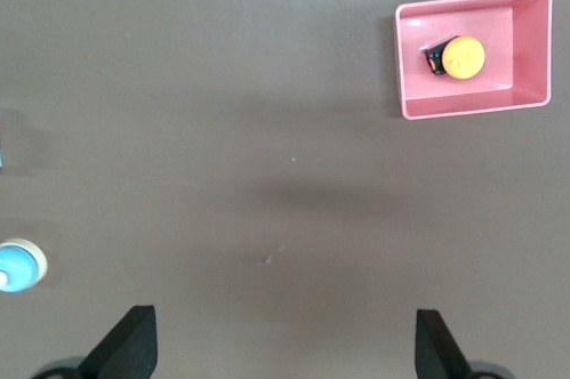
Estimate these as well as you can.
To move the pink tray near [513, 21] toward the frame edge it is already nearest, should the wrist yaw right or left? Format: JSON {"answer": "left"}
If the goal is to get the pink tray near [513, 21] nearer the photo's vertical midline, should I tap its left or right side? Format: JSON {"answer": "right"}
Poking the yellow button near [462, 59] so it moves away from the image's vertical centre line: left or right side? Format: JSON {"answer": "left"}
